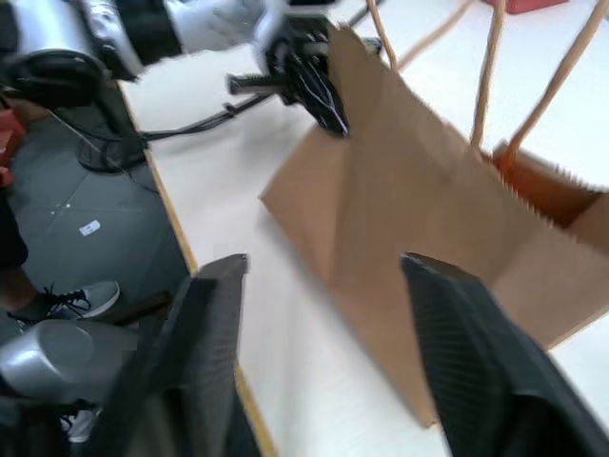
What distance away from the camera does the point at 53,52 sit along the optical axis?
0.27m

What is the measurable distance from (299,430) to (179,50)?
30.5cm

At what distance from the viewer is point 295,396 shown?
232 mm

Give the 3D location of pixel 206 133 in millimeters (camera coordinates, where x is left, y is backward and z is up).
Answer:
(102, -413, 104)

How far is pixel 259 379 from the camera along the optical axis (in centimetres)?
24.2

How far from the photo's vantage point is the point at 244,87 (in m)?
0.27

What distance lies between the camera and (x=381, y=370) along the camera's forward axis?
23.4 centimetres

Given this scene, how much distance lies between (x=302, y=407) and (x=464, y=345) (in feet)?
0.61

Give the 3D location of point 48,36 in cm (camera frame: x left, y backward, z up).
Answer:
(17.8, -26.4, 13.6)

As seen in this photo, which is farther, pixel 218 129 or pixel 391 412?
pixel 218 129

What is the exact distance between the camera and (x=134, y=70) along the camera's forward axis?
317 millimetres

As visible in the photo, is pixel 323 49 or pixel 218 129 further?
pixel 218 129

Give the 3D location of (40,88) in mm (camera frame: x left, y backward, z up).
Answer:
(192, -276, 104)

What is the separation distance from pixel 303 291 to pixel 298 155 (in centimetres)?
9.9

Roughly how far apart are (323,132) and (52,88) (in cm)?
20.6

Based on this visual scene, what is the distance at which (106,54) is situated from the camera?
0.30 meters

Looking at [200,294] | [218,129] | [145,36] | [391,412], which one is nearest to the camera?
[200,294]

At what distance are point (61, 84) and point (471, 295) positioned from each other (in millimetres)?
319

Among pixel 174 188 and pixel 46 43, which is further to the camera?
pixel 174 188

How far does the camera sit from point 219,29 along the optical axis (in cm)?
30.9

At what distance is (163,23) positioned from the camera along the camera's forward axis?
29.8 centimetres

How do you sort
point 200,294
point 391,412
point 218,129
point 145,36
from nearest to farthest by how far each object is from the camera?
point 200,294 < point 391,412 < point 145,36 < point 218,129

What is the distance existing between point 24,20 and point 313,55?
204mm
